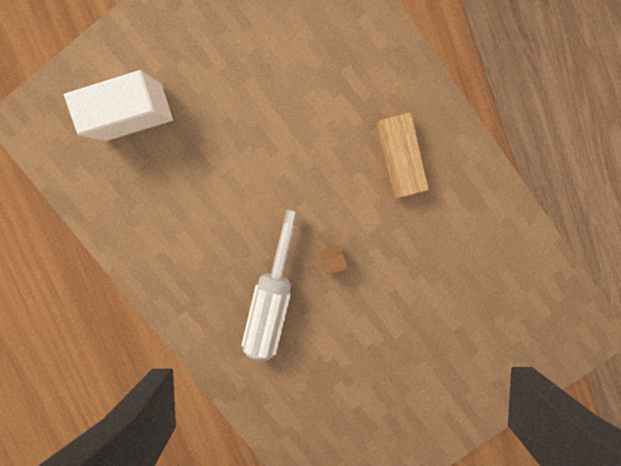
### distance camera the screwdriver at pixel column 270, row 301
In m, please. Reply in plain English.
It's about 0.317 m away.

### What's the distance from my viewpoint to the spot at pixel column 522, row 315 (m)? Reply in plain English.
Depth: 0.344 m.

### Looking at this photo, what's the depth of the block at pixel column 402, row 155 (m)? Reply in plain English.
0.315 m, roughly.

